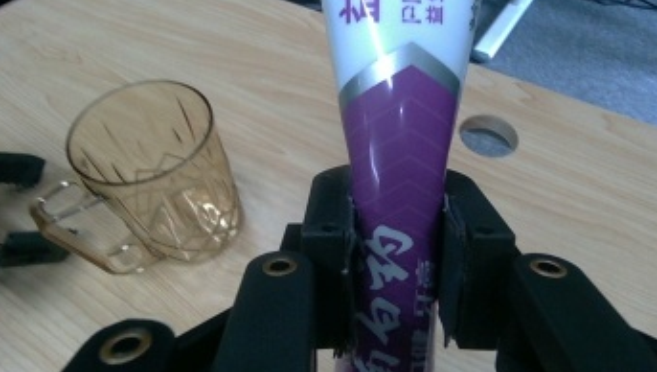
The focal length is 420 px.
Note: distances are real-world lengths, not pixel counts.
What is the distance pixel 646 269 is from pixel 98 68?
1.647 ft

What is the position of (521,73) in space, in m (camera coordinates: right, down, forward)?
(0.612, -0.354, 1.282)

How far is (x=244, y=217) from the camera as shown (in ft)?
1.017

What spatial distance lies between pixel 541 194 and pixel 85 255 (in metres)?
0.313

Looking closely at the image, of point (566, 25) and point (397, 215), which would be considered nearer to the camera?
point (397, 215)

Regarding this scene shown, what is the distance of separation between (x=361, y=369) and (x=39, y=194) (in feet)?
1.093

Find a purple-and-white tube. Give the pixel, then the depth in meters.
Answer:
(401, 146), 0.082 meters

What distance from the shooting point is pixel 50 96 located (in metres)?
0.398

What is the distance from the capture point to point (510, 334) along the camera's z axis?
73mm

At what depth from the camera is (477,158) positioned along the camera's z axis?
0.337 m

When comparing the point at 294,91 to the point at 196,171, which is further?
the point at 294,91

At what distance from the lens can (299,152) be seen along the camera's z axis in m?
0.346

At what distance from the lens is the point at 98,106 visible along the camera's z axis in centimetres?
24.6

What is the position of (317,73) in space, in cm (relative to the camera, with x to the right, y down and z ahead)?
(-1.1, -10.9, 40.6)

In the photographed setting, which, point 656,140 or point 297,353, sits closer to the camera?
point 297,353

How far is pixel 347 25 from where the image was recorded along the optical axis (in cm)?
8.1

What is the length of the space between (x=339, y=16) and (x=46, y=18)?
0.537 m

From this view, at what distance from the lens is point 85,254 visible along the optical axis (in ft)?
0.801
